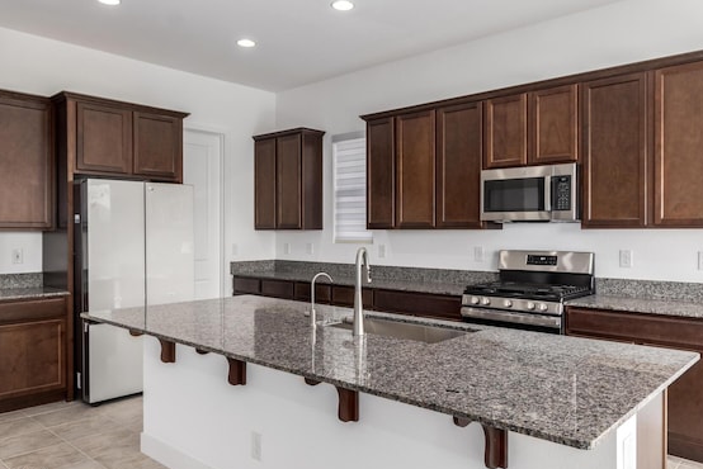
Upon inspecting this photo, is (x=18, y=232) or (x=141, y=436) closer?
(x=141, y=436)

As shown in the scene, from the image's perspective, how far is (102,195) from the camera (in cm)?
422

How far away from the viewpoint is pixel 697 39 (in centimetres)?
343

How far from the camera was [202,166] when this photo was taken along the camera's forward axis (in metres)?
5.79

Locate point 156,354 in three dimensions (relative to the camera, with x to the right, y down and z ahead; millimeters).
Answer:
(-1106, 682, 3166)

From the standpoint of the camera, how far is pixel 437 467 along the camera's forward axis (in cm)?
185

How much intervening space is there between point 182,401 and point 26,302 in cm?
181

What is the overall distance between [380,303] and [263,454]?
2.15 m

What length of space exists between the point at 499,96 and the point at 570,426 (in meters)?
3.07

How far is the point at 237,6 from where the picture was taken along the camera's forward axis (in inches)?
152

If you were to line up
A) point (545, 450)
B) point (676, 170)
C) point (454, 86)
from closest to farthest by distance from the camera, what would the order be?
1. point (545, 450)
2. point (676, 170)
3. point (454, 86)

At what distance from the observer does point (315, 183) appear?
5.70 meters

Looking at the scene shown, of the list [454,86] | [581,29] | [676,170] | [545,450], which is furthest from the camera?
[454,86]

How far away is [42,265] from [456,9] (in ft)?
12.6

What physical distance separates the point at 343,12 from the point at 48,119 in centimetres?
245

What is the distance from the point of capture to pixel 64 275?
4.30 m

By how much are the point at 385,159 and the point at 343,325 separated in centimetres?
225

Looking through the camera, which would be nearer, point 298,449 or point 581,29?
point 298,449

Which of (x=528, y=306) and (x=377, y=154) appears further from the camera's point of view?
(x=377, y=154)

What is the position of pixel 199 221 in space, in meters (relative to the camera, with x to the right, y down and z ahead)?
(-1.58, -0.14, 5.78)

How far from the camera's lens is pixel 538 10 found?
3897mm

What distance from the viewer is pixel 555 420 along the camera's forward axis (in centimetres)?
134

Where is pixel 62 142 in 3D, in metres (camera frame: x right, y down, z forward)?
(-2.24, -0.71, 4.33)
